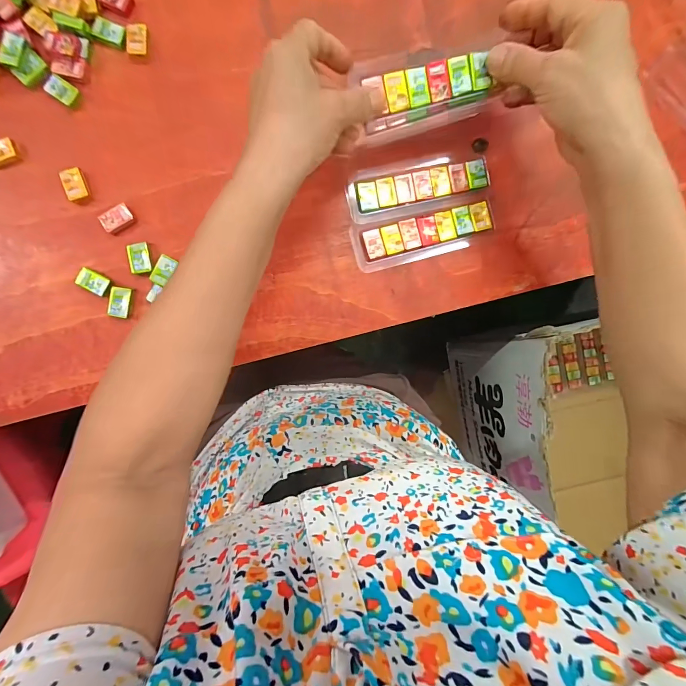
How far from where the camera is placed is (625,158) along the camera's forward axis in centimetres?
21.5

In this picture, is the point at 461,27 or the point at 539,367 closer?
the point at 461,27

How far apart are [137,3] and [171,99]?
85 mm

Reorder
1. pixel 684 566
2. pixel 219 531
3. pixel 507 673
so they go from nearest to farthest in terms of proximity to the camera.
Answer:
1. pixel 507 673
2. pixel 684 566
3. pixel 219 531

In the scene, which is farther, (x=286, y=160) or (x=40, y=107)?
(x=40, y=107)

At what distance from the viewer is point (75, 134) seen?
0.309 metres

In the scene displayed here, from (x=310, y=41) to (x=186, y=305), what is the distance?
0.193m

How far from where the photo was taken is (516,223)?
0.326m

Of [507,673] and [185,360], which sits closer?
[507,673]

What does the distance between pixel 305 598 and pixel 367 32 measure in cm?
44.9

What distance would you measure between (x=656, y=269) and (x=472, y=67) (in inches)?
7.87

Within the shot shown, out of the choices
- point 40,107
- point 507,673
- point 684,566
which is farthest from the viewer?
point 40,107

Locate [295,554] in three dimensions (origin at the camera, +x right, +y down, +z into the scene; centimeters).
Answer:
(-2.8, 12.4, 20.2)

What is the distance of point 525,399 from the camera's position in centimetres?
42.1

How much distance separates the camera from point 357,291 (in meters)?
0.322

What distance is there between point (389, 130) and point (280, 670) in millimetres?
345

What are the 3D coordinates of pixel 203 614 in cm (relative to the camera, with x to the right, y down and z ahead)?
(-6.9, 13.5, 17.2)

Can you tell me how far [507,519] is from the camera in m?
0.201

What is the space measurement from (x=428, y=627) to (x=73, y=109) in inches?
18.38

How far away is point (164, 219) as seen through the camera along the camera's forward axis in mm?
313

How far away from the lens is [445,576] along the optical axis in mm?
174

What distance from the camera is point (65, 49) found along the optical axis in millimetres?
295

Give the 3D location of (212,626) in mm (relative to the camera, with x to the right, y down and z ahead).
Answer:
(-63, 137, 166)
